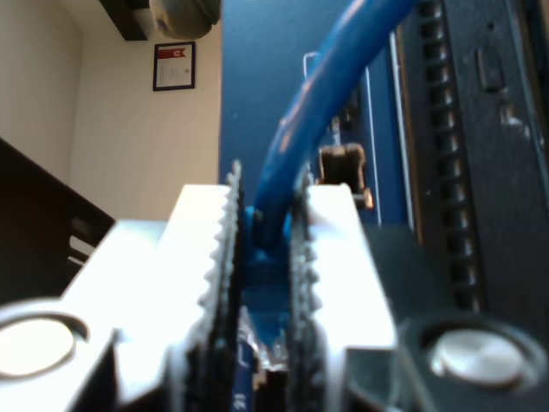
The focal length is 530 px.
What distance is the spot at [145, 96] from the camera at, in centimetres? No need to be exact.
476
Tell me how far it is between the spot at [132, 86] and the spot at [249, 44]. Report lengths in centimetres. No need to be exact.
494
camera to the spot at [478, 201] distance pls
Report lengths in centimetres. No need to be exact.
12
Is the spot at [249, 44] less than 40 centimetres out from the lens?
Yes
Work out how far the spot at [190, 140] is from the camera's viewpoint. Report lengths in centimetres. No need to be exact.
455
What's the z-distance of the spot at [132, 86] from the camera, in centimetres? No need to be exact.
482
